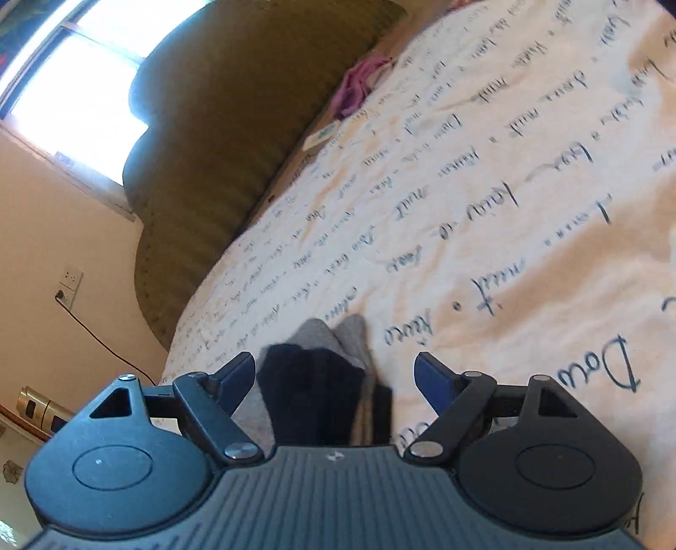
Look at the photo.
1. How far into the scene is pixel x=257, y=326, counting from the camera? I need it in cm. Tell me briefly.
42 cm.
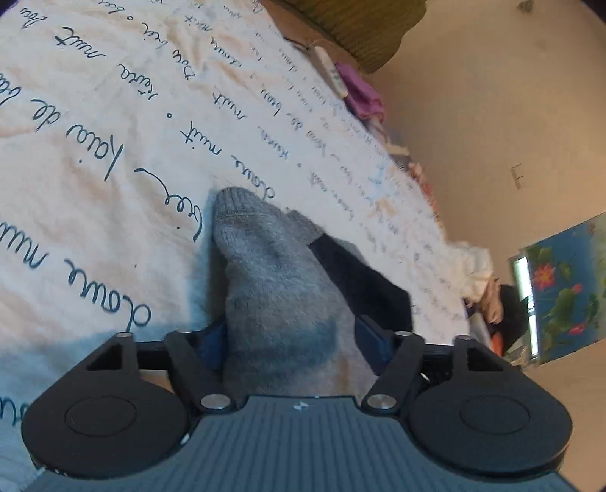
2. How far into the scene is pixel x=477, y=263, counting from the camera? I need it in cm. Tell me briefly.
83 cm.
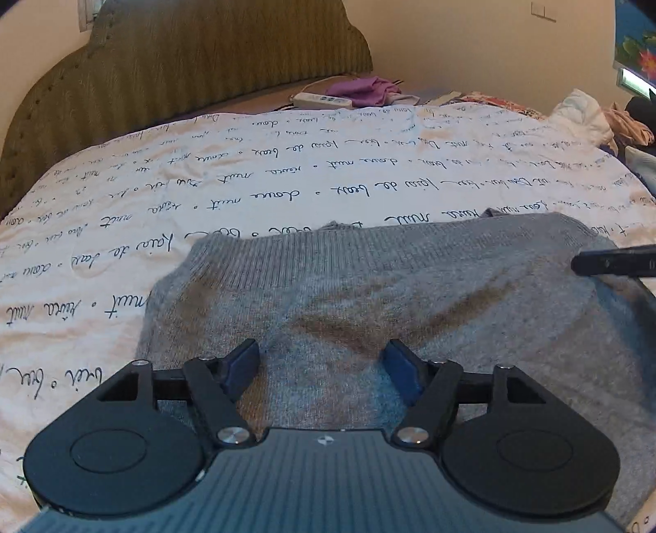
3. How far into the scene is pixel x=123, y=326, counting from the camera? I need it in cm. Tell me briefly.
17 cm.
